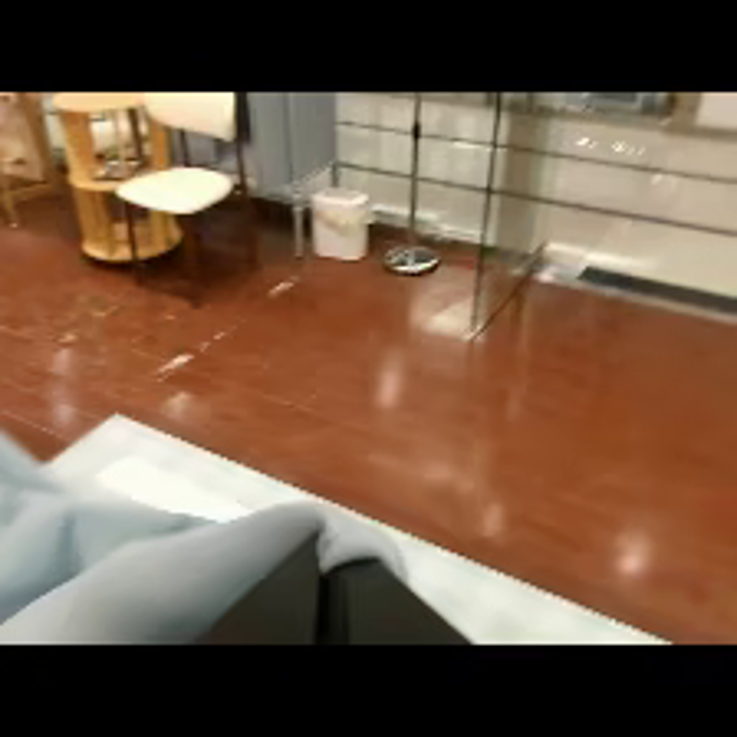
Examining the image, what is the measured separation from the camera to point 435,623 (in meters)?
0.14

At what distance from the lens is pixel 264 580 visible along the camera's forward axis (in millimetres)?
161

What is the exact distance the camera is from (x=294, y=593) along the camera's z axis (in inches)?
6.01

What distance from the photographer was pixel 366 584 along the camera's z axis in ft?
0.53
